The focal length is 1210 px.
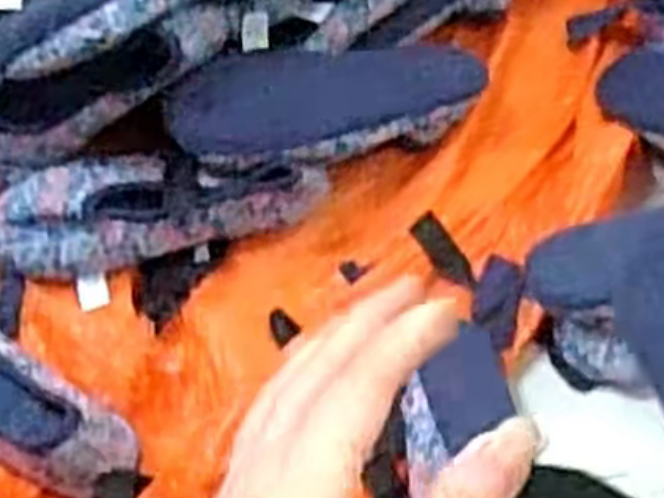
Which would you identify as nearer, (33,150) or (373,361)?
(373,361)

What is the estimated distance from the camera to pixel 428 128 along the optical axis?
976 millimetres

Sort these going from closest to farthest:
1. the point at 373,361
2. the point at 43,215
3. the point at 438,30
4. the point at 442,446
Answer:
the point at 373,361
the point at 442,446
the point at 43,215
the point at 438,30

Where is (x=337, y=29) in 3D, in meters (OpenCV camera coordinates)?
(0.004, -0.180, 0.983)

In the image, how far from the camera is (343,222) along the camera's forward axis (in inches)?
39.07

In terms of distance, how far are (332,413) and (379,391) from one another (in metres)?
0.017

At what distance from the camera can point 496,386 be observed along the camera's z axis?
869 millimetres

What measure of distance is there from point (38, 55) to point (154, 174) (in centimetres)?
13.6

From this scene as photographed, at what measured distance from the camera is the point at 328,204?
3.315 feet

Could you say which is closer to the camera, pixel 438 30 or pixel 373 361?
pixel 373 361

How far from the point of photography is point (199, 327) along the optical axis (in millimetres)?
936

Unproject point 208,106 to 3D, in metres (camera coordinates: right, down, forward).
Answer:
(-0.095, -0.110, 0.930)

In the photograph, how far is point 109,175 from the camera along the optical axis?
0.943m

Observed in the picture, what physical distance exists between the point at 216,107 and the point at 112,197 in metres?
0.104

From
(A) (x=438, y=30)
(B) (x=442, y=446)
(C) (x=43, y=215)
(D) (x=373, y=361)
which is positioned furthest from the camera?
(A) (x=438, y=30)

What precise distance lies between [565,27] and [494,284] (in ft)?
0.901

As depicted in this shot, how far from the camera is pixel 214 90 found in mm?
935

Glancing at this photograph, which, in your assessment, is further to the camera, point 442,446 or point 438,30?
point 438,30

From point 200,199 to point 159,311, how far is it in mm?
91

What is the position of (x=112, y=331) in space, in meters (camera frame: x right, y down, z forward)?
(-0.165, 0.061, 0.925)

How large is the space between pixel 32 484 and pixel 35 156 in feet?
0.802

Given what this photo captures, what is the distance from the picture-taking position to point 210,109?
0.929 metres

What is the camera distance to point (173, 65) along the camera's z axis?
2.976 feet
